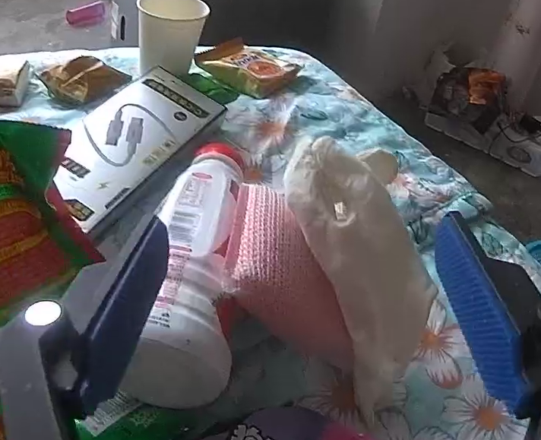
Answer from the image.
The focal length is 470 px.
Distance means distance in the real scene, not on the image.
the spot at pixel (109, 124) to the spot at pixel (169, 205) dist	116 millimeters.
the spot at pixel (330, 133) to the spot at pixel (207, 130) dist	128 millimeters.
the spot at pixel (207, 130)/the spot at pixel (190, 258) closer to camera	The spot at pixel (190, 258).
